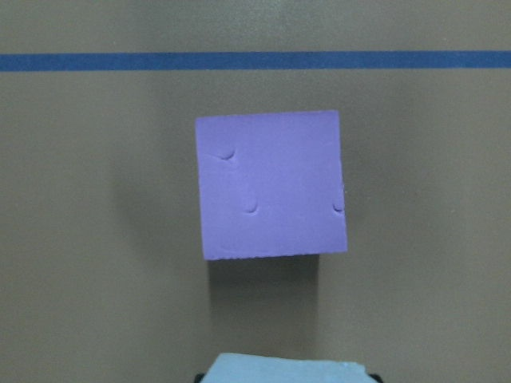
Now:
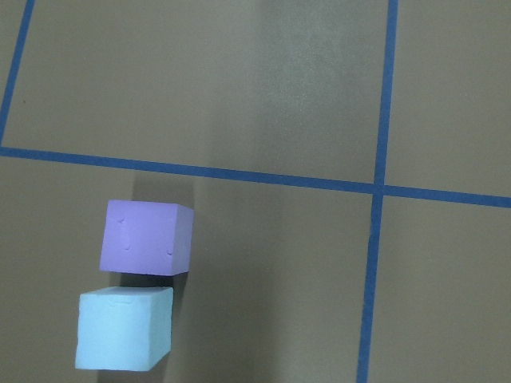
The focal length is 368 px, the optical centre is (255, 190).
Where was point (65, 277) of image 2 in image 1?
[109, 271]
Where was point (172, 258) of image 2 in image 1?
[343, 217]
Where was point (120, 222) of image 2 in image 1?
[229, 159]
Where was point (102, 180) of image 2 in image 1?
[143, 96]
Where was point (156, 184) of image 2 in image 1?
[241, 92]
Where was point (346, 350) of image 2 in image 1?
out of view
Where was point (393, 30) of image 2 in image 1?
out of view
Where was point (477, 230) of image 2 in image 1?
out of view
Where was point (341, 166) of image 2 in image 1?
out of view
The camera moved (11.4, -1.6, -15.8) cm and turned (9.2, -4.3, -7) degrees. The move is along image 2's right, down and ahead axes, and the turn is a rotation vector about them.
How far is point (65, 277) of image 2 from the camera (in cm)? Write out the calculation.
Match in image 1: (109, 271)
Lens distortion: small
Without the rotation = (109, 271) rotated by (-9.2, 4.3, 7) degrees = (122, 315)
Shift in x = 122 − 65 = 57 px
Pixels from centre = 122 − 255 = -133 px
Depth = (focal length × move right − pixels from centre × move ahead) ÷ shift = (368 × 11.4 − (-133) × (-15.8)) ÷ 57 = (4195.2 − 2101.4) ÷ 57 = 2093.8 ÷ 57 = 36.7 cm
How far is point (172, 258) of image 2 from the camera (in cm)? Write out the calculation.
Match in image 1: (343, 217)
Lens distortion: small
Without the rotation = (343, 217) rotated by (-9.2, 4.3, 7) degrees = (368, 292)
Shift in x = 368 − 172 = 196 px
Pixels from centre = 368 − 255 = 113 px
Depth = (focal length × move right − pixels from centre × move ahead) ÷ shift = (368 × 11.4 − 113 × (-15.8)) ÷ 196 = (4195.2 − (-1785.4)) ÷ 196 = 5980.6 ÷ 196 = 30.5 cm
